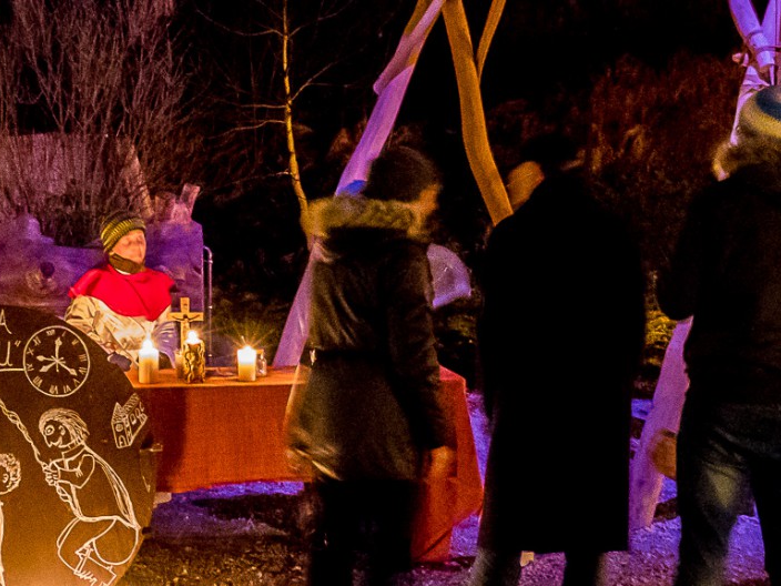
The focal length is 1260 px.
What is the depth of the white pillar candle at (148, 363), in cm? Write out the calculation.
Edges: (147, 338), (147, 383)
True size ≈ 22.8 cm
Size in pixels = 383 − 338 = 45 px
Depth = focal length × true size / size in pixels = 1260 × 22.8 / 45 = 638.4 cm
